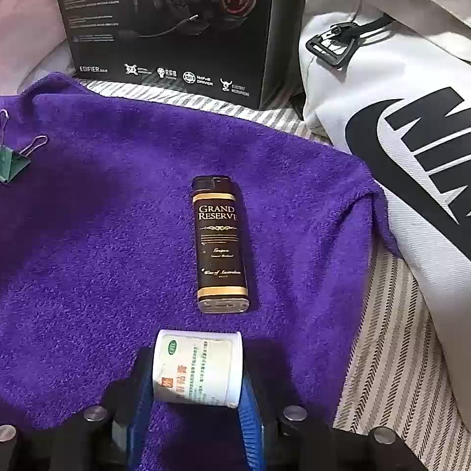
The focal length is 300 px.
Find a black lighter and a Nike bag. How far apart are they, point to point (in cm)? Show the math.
Black lighter: pixel (222, 290), depth ≈ 13.1 cm
Nike bag: pixel (404, 92), depth ≈ 9.8 cm
Gap across the image ≈ 13.2 cm
Depth gap = 13.1 - 9.8 = 3.3 cm
Total distance = √(gap across the image² + depth gap²) = √(13.2² + 3.3²) = 13.6 cm
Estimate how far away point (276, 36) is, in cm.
16.2
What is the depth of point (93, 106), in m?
0.177
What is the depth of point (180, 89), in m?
0.235
